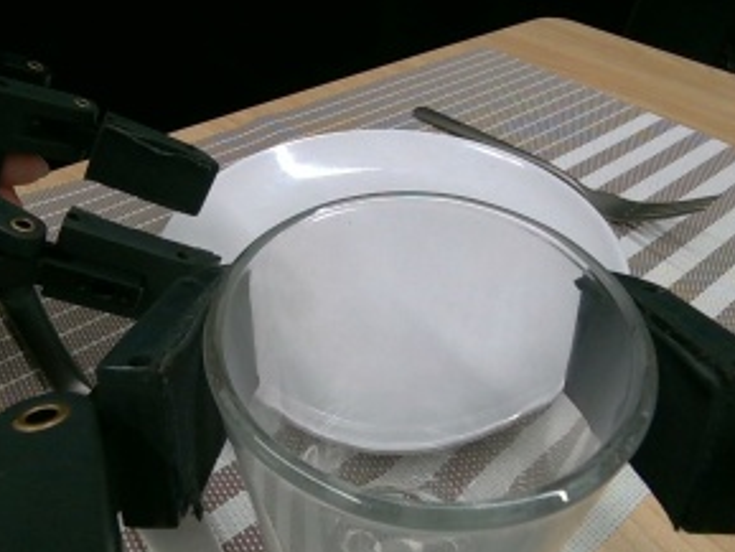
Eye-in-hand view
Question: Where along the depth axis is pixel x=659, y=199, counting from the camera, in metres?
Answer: 0.302 metres

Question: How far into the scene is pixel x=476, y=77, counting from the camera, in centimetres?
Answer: 41.9 centimetres

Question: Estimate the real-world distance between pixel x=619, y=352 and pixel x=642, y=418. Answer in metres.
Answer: 0.015 metres

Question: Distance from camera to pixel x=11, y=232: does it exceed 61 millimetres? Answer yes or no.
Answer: yes

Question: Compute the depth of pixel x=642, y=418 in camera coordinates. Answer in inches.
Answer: 2.7 inches

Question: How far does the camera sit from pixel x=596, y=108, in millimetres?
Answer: 384 millimetres

